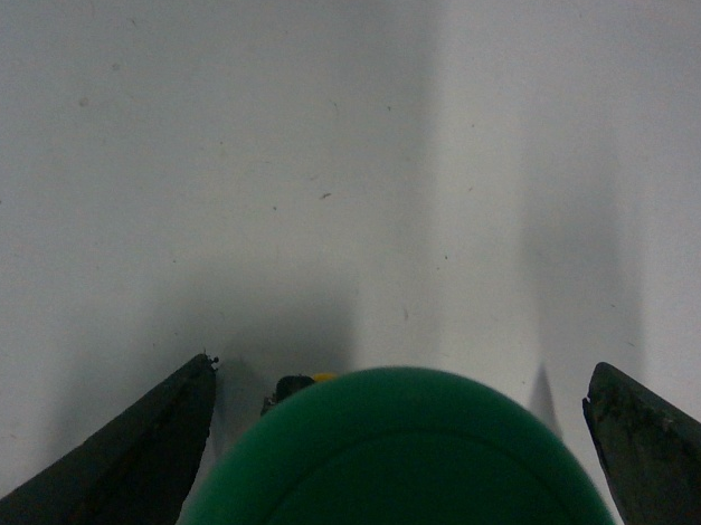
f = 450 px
Could you work out the distance between the green button at (400, 457) and the point at (90, 182) (centimeters)?
Answer: Looks like 9.4 cm.
Can you see whether the point at (466, 430) or the point at (623, 412) is farther from the camera?
Answer: The point at (623, 412) lies farther out.
The green button at (400, 457) is less than 7.2 cm from camera, true?
Answer: Yes.
Camera distance of the point at (600, 248) (centimeters)?
Answer: The depth is 12.9 cm.
Give the depth of the point at (21, 230) relative to the camera. Give it in centimeters.
Answer: Roughly 10.1 cm.
The point at (466, 430) to the point at (600, 248), how far (centimeters)?
Answer: Around 9.4 cm, point to point.
